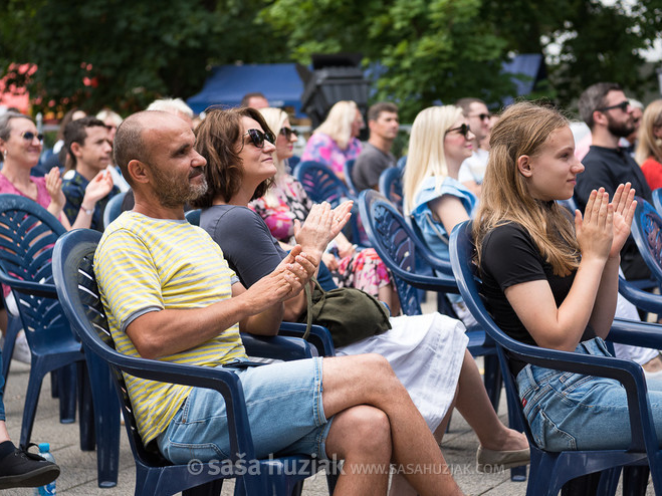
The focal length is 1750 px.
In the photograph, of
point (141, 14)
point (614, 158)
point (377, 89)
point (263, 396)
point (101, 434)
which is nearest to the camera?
point (263, 396)

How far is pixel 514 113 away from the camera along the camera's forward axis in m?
5.65

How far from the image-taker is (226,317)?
493 cm

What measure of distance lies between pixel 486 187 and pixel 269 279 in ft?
2.89

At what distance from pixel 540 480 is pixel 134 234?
136cm

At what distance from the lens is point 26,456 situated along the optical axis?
17.6 feet

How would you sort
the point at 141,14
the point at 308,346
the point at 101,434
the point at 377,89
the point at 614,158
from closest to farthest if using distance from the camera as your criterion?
1. the point at 308,346
2. the point at 101,434
3. the point at 614,158
4. the point at 377,89
5. the point at 141,14

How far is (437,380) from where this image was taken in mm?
6540

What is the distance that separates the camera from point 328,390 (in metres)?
4.80

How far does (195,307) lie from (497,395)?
11.9ft

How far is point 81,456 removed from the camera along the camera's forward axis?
7.90 metres

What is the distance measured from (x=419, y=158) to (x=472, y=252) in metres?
4.29

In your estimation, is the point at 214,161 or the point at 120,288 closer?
the point at 120,288

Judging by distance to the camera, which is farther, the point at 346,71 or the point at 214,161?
the point at 346,71

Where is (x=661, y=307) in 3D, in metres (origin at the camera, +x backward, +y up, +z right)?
(-6.54, -0.22, 1.23)

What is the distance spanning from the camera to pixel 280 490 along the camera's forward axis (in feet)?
14.9

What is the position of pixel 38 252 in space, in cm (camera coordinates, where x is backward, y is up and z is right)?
(-802, -2, -134)

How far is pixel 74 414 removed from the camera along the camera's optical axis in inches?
362

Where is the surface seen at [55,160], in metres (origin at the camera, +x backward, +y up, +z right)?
(-15.10, 0.76, -2.37)

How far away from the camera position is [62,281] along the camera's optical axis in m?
4.88

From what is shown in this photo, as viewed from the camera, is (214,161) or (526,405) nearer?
(526,405)

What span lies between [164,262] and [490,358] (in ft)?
11.3

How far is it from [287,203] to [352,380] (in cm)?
462
